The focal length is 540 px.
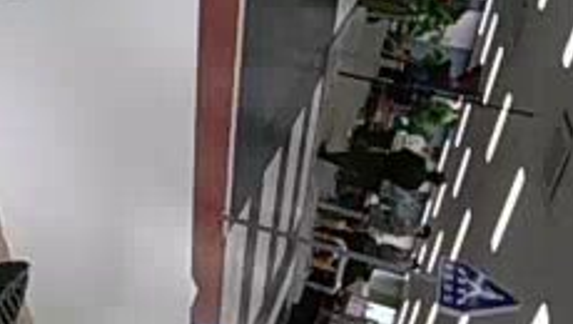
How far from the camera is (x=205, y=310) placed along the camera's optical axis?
4.08 m

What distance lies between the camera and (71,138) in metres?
0.42

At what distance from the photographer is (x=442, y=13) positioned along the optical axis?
8.70m

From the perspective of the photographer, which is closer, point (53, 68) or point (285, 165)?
point (53, 68)

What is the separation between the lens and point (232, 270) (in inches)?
177.41

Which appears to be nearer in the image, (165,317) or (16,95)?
(16,95)

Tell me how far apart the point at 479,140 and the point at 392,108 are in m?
1.73

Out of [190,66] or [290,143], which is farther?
[290,143]

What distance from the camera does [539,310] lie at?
522.1 centimetres

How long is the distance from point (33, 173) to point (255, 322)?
5920 millimetres

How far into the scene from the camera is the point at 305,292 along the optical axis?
29.603 ft

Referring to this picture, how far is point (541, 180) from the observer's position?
19.482 feet

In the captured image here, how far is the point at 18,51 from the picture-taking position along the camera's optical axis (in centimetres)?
33.8

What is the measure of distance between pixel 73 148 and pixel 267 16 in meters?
3.37

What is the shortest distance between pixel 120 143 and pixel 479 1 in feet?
34.73

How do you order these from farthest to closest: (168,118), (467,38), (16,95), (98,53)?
(467,38) > (168,118) > (98,53) > (16,95)

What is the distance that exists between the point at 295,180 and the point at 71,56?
5.71 meters

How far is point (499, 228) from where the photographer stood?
22.802ft

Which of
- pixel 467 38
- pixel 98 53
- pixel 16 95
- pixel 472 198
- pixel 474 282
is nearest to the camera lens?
pixel 16 95

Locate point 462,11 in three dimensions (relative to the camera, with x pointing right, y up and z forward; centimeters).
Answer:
(282.0, 245.1, 880.9)

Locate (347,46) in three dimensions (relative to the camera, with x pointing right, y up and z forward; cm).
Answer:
(81.1, 158.0, 732.6)

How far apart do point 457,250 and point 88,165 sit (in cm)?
863.4

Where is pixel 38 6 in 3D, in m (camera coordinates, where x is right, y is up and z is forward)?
(-0.168, 0.105, 0.345)
